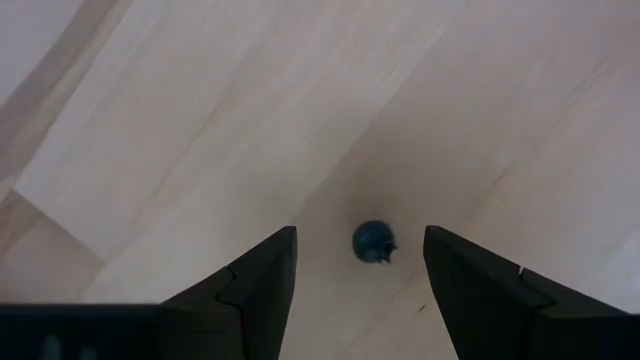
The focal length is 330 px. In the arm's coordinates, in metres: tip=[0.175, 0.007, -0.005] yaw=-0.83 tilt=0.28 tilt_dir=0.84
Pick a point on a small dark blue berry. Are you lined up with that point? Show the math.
Small dark blue berry: at (374, 239)
Where the gripper would land: (351, 235)
Offset right in the image: about 0.008 m
Offset up in the image: about -0.002 m
Image right, in the arm's axes = (cos(yaw), sin(yaw)) = (cos(-0.83), sin(-0.83)) = (0.675, -0.738)
Image up, in the arm's axes = (-sin(yaw), cos(yaw)) = (0.738, 0.675)
Move = offset right * image right + offset up * image up = 0.008 * (0.675, -0.738) + (-0.002) * (0.738, 0.675) = (0.004, -0.007) m
New position = tip + move = (0.175, 0.007) + (0.004, -0.007) = (0.179, 0.000) m
Length of the move = sqrt(0.004^2 + (-0.007)^2) = 0.008 m
Lined up (within 0.02 m)? 0.008 < 0.02, so yes
